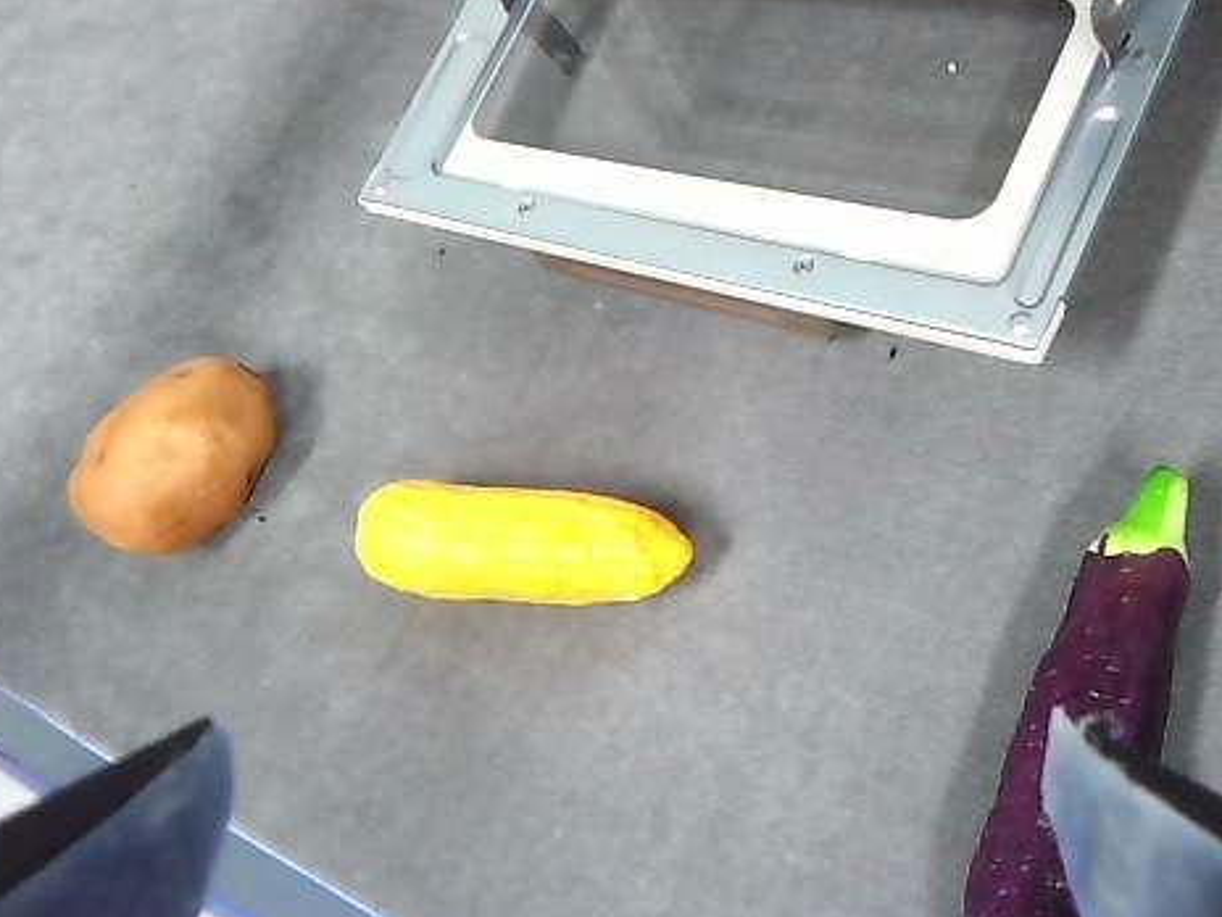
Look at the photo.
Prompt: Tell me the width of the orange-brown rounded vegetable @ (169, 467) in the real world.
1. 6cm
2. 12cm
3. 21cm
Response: 1. 6cm

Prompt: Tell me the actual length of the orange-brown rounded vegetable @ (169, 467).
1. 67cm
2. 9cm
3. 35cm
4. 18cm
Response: 2. 9cm

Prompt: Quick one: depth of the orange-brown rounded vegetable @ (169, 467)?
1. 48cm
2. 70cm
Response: 1. 48cm

